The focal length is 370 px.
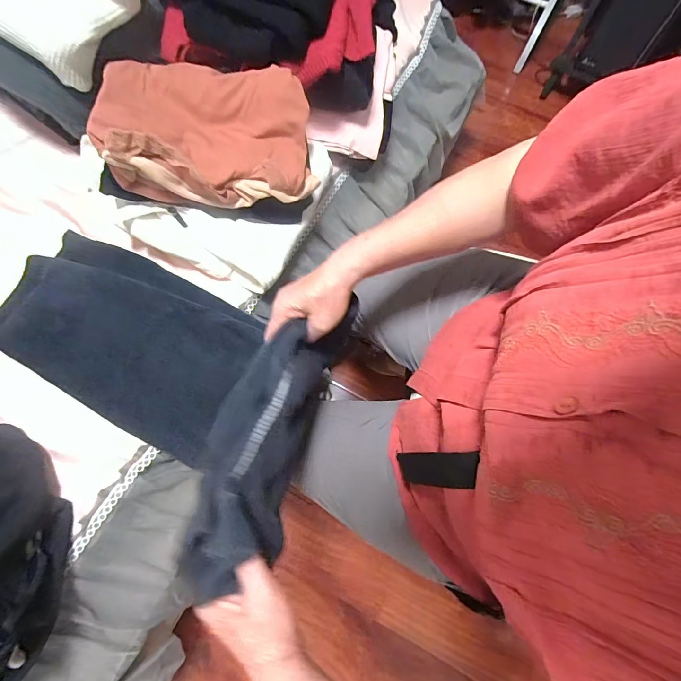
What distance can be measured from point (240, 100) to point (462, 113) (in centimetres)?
62.3

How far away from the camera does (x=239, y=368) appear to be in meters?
0.544

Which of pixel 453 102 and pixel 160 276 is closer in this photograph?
pixel 160 276

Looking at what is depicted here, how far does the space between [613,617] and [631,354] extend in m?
0.134

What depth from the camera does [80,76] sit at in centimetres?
54.6

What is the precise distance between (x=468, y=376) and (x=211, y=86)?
543mm

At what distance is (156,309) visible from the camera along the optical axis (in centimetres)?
55.4

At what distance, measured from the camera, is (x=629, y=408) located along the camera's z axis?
20.6 centimetres

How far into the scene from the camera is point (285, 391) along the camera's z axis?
1.084 ft

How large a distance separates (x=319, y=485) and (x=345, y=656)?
0.643 metres

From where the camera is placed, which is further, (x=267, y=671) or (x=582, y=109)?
(x=582, y=109)

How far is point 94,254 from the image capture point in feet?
1.904

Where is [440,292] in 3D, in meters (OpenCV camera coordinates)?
(0.137, -0.066, 0.513)

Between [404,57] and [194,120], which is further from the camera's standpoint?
[404,57]

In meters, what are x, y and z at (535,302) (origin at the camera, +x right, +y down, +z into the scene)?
(0.139, -0.027, 0.270)

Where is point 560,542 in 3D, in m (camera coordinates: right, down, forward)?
(0.118, 0.108, 0.201)

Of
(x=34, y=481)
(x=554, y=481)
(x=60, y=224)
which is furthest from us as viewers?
(x=60, y=224)

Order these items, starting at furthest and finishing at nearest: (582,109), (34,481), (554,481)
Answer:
1. (34,481)
2. (582,109)
3. (554,481)

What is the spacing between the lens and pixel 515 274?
490 millimetres

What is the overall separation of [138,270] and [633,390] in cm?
61.3

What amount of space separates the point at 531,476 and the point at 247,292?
498 mm

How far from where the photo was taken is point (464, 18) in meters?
1.410

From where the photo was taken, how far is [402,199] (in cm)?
79.8
